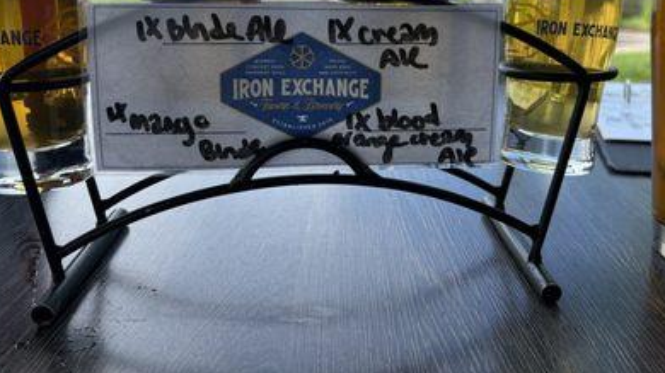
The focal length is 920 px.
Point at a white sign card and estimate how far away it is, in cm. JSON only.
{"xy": [294, 84], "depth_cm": 44.7}
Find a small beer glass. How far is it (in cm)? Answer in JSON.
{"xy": [5, 41], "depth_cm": 44.8}
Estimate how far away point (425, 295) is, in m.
0.448
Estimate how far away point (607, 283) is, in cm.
46.3
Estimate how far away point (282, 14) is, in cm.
43.7
